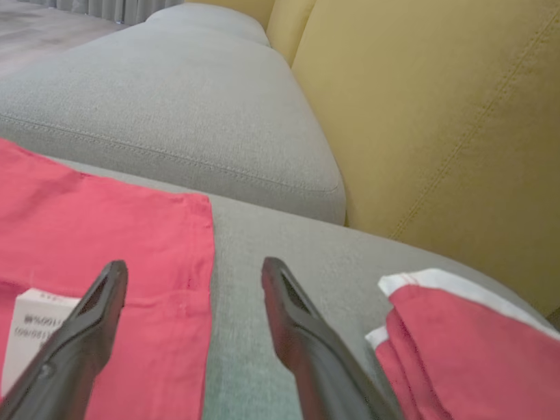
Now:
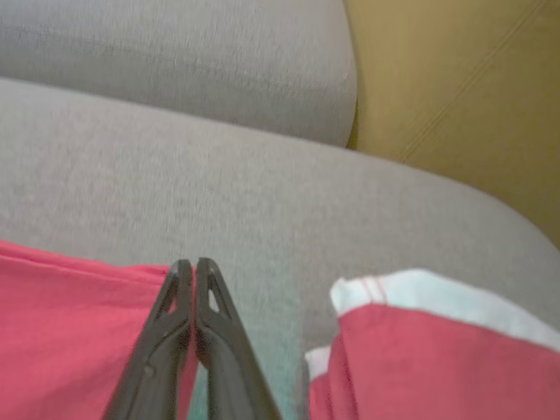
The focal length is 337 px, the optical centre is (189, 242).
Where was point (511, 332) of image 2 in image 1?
[503, 311]
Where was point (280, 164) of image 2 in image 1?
[308, 228]
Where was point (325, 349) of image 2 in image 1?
[380, 326]
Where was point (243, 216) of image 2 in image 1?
[293, 254]
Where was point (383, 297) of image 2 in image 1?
[415, 281]
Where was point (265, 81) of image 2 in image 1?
[279, 183]
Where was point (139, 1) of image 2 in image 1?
[183, 126]
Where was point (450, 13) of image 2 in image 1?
[409, 140]
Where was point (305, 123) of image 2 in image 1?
[310, 215]
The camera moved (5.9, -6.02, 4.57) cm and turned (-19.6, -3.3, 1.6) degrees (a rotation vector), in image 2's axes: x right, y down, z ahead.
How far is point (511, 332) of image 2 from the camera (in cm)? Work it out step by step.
In image 1: (503, 311)
Lens distortion: too large to triangulate
Depth by eye ≈ 12.3 cm
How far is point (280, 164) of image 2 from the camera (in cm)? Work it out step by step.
In image 1: (308, 228)
Lens distortion: small
Without the rotation = (308, 228) rotated by (19.6, 3.3, -1.6) degrees = (339, 100)
Disparity in y = 100 - 164 = -64 px
Pixels from centre = 100 - 242 = -142 px
Depth = (focal length * move down - pixels from centre * move ahead) / disparity = (337 * (-6.02) - (-142) * 4.57) / (-64) = (-2028.74 - (-648.94)) / (-64) = -1379.8 / (-64) = 21.6 cm
